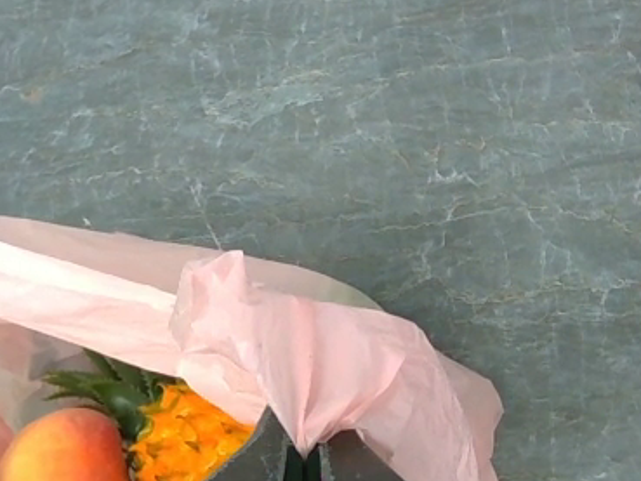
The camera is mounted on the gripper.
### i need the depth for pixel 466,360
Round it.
44 cm

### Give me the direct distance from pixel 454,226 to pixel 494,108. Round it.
9 cm

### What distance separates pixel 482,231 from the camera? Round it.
47 cm

